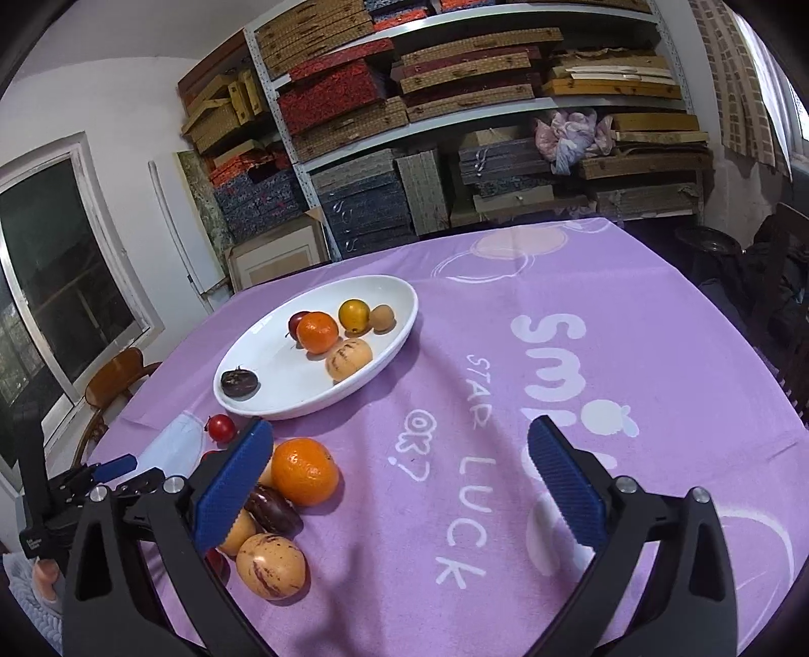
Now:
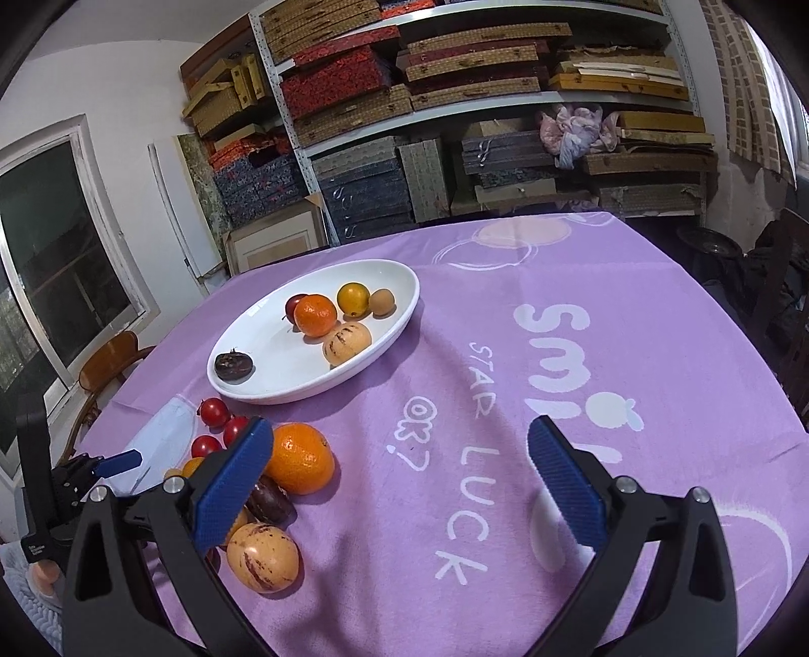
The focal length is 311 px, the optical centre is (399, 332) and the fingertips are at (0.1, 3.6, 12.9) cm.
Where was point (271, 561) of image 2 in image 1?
[279, 569]
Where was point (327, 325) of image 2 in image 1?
[329, 341]
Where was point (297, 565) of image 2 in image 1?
[304, 573]
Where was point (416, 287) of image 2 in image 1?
[415, 302]
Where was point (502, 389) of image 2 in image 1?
[499, 399]
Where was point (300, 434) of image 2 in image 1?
[305, 448]
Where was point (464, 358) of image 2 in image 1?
[461, 370]
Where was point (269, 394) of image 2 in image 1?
[274, 411]
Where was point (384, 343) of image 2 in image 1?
[384, 358]
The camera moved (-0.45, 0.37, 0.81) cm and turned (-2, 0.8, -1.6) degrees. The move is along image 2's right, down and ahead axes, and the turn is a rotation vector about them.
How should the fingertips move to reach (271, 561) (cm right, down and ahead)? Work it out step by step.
Match in image 1: (279, 569)
Lens distortion: too large to triangulate
Depth ≈ 12.2 cm
Right of the camera ≈ -6.8 cm
Down from the camera ≈ 12.2 cm
Offset = (right, down, depth) - fingertips = (-6.8, 12.2, 12.2) - (0.1, 3.6, 12.9) = (-6.9, 8.6, -0.7) cm
Is that point where the fingertips would close? no
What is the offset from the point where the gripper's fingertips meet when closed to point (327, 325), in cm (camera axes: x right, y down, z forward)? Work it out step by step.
Match in image 1: (329, 341)
Lens distortion: small
With the camera's turn undone = (329, 341) rotated by (2, -0.8, 1.6) degrees = (324, 328)
Parallax in x = 324 - 327 = -3 px, too small to triangulate
Depth ≈ 32.2 cm
Right of the camera ≈ -7.6 cm
Down from the camera ≈ -0.8 cm
Offset = (right, down, depth) - fingertips = (-7.6, -0.8, 32.2) - (0.1, 3.6, 12.9) = (-7.7, -4.4, 19.3) cm
Is that point where the fingertips would close? no
